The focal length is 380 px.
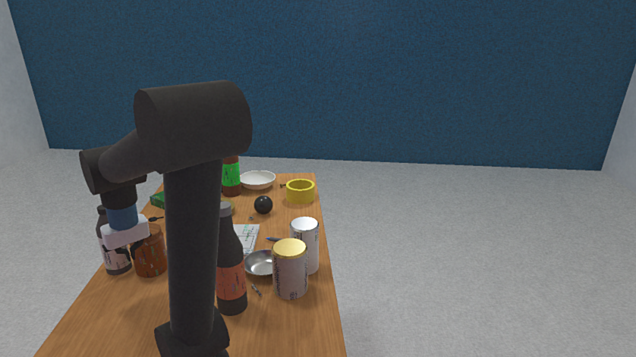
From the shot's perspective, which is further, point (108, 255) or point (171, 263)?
point (108, 255)

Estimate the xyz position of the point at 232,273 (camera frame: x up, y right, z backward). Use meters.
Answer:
(-0.178, -0.160, -0.717)

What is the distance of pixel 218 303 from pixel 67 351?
263 millimetres

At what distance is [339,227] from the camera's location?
2.591 m

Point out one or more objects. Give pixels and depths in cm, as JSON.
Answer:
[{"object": "ball", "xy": [263, 205], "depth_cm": 110.7}, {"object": "bowl", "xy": [257, 180], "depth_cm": 136.0}, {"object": "can", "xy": [289, 268], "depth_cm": 76.1}]

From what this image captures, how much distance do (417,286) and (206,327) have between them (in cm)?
167.9

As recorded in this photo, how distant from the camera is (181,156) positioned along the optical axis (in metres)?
0.338

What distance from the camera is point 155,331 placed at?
0.567 metres

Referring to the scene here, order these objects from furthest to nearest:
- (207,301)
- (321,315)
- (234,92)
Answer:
1. (321,315)
2. (207,301)
3. (234,92)

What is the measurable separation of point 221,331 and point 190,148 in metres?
0.350

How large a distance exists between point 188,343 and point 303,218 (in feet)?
1.272

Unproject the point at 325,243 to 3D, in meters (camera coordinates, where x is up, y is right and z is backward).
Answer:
(-0.171, 0.021, -0.995)

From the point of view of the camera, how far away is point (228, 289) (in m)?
0.728

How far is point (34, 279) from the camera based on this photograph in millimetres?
2074

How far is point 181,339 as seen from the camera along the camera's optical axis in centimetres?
53.8

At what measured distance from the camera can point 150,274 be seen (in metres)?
0.853

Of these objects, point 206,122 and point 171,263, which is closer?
point 206,122

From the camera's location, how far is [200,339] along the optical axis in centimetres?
54.6
